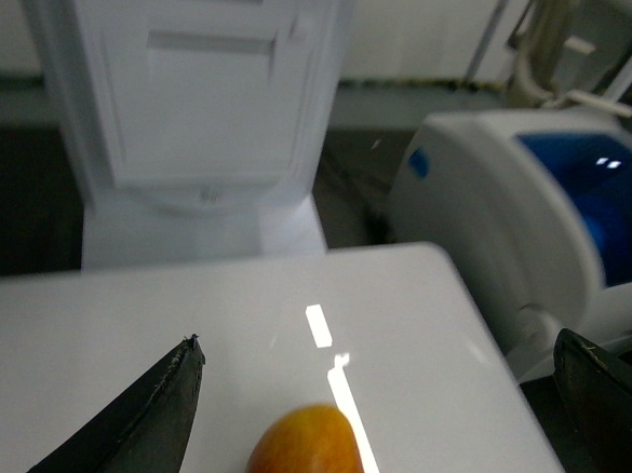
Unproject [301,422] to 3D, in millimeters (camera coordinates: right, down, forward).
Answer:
(-7, 97, 222)

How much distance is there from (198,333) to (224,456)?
0.274ft

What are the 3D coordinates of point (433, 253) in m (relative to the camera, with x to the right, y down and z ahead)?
(0.096, 0.014, 0.349)

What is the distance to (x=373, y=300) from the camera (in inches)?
12.36

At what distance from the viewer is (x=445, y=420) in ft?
0.885

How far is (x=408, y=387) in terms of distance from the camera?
0.913 ft

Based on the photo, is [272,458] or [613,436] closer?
[613,436]

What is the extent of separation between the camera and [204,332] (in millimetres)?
276

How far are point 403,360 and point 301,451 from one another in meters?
0.108

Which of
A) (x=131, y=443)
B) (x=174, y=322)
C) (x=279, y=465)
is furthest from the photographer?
(x=174, y=322)

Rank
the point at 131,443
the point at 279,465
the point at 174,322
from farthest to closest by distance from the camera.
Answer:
the point at 174,322
the point at 279,465
the point at 131,443

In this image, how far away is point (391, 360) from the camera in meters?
0.288

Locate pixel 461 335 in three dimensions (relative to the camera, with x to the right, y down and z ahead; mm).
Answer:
(109, 74, 317)

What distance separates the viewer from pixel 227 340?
275mm

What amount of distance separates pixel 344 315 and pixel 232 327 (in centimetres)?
7.7

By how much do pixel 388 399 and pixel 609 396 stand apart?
20.4cm

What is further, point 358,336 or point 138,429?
point 358,336

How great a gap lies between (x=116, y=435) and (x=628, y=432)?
0.088m

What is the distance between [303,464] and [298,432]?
0.018 m

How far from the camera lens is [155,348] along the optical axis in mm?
261

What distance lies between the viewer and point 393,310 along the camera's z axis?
312 millimetres

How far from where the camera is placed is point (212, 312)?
28.9 centimetres

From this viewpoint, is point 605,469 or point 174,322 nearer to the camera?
point 605,469
